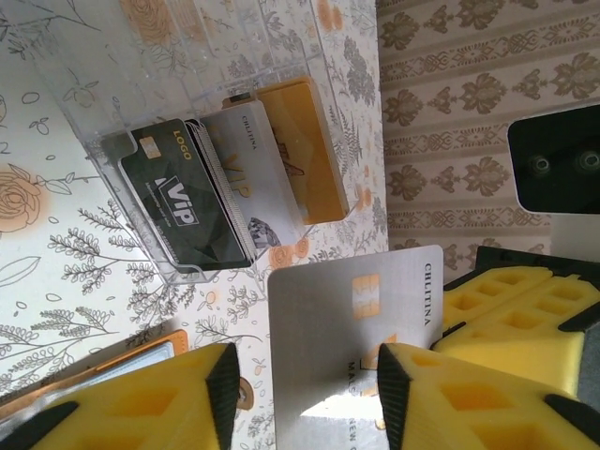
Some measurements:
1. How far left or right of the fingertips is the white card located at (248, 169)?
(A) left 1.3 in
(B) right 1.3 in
(A) left 1.3 in
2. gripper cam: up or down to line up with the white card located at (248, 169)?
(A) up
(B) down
(A) up
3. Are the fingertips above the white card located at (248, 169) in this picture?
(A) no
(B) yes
(A) no
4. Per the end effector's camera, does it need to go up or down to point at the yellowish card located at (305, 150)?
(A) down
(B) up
(B) up
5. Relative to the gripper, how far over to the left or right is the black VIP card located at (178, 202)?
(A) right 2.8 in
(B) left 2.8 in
(B) left 2.8 in
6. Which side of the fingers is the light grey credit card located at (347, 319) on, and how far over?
Right 0.4 in.
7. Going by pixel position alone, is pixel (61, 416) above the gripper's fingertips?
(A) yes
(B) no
(B) no
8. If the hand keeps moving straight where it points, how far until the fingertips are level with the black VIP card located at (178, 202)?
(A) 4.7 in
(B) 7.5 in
(A) 4.7 in
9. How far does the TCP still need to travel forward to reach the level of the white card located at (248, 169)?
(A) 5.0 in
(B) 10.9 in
(A) 5.0 in
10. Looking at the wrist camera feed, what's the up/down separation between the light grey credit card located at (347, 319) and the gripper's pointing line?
Up 0.5 in.
